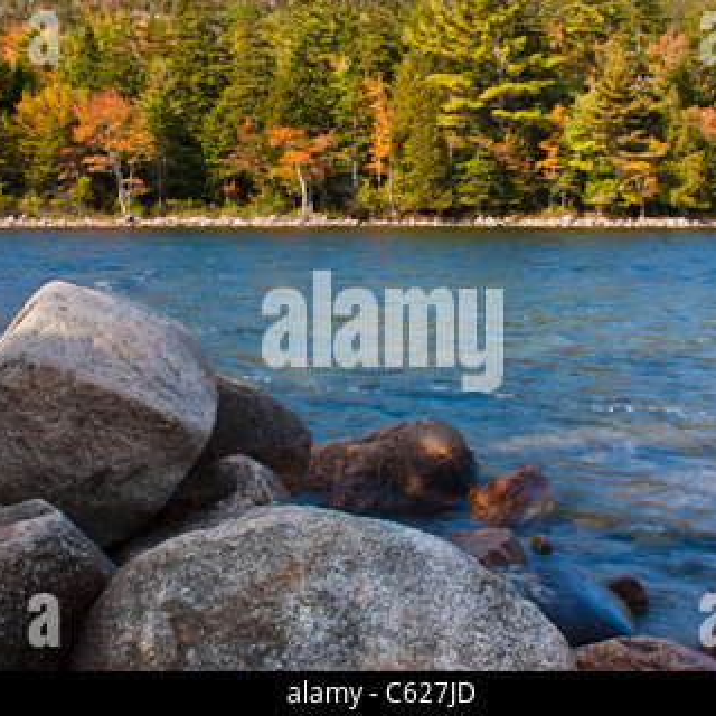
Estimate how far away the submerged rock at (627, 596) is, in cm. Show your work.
Opposite edges: (610, 578), (644, 613)
Actual size ~ 30.4 cm
Size in the image = sqrt((644 - 610)**2 + (613 - 578)**2) = 49 px
Focal length ~ 840 px
Depth = focal length * actual size / size in the image = 840 * 30.4 / 49 = 521.1 cm
